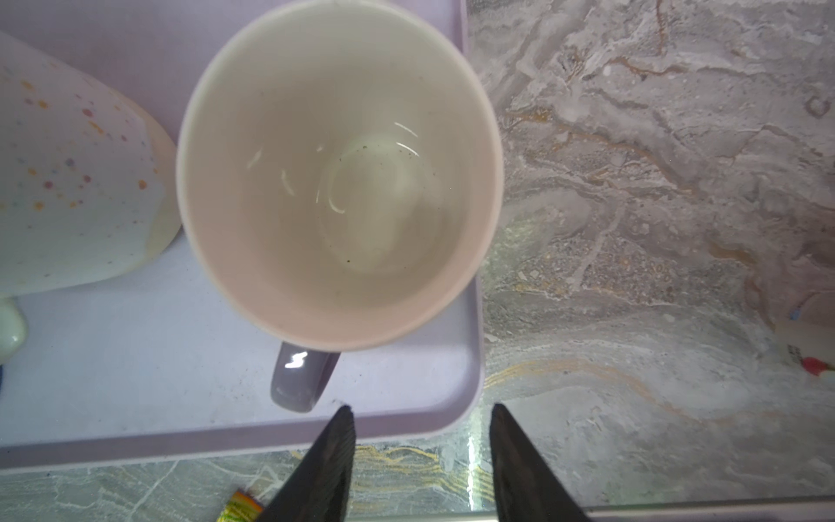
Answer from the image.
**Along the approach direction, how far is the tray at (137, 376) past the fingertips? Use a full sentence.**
Measured along the approach axis, the fingertips are short of the tray by 5.6 cm.

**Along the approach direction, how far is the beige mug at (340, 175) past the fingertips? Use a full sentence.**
Measured along the approach axis, the fingertips are short of the beige mug at (340, 175) by 9.2 cm.

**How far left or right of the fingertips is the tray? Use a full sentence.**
The left/right gap between the gripper fingers and the tray measures 15.9 cm left.

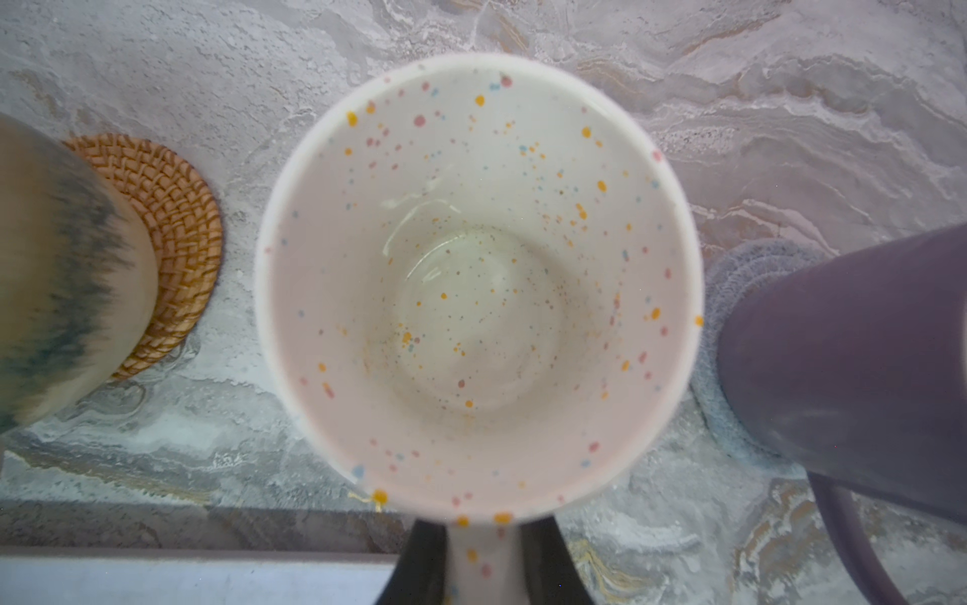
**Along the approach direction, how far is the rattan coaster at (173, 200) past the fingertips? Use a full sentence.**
Measured along the approach axis, the fingertips are short of the rattan coaster by 9.7 cm.

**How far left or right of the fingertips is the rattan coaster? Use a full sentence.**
The left/right gap between the gripper fingers and the rattan coaster measures 14.8 cm left.

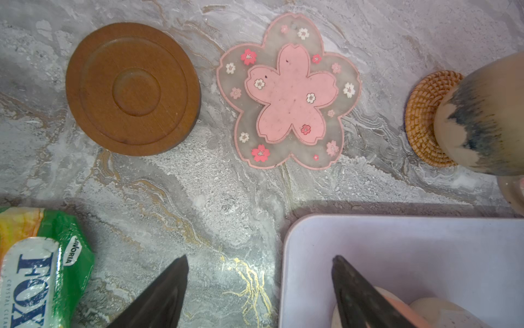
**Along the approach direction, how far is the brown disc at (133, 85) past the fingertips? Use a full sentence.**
Measured along the approach axis, the fingertips are short of the brown disc at (133, 85) by 11.5 cm.

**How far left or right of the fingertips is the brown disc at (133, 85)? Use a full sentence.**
The left/right gap between the gripper fingers and the brown disc at (133, 85) measures 11.4 cm left.

